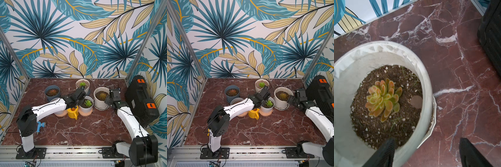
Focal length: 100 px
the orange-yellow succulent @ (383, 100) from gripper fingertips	9.6 cm.
